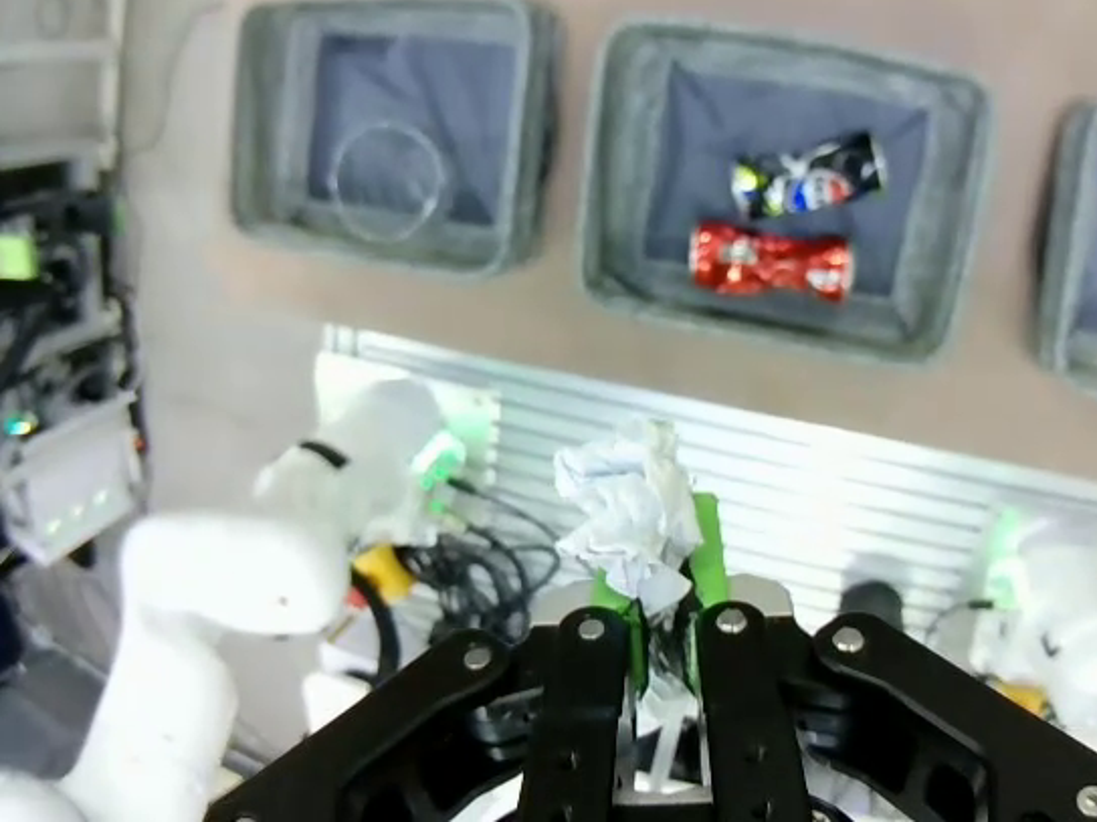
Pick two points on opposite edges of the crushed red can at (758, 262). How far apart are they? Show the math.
True size: about 12.5 cm
Opposite edges: (689, 254), (854, 274)
Size in the image = sqrt((854 - 689)^2 + (274 - 254)^2) = 166 px
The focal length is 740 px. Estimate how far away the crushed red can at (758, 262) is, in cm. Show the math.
Distance from the camera = focal length * true size / size in the image = 740 * 12.5 / 166 = 55.7 cm
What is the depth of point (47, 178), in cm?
158.0
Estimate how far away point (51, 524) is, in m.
1.81
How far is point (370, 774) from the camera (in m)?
0.08
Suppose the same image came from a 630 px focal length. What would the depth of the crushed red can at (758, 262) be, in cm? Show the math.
Distance from the camera = focal length * true size / size in the image = 630 * 12.5 / 166 = 47.4 cm
